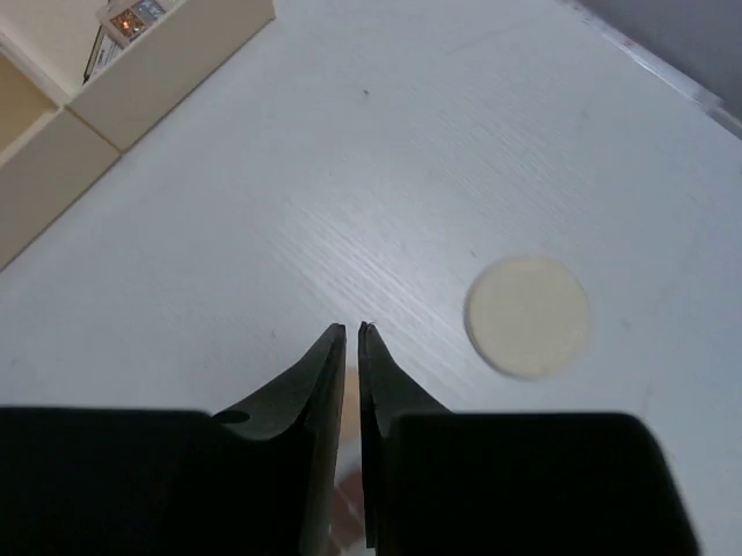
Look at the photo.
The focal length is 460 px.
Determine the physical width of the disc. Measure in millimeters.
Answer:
Around 98 millimeters.
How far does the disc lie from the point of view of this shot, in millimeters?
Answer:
Around 325 millimeters.
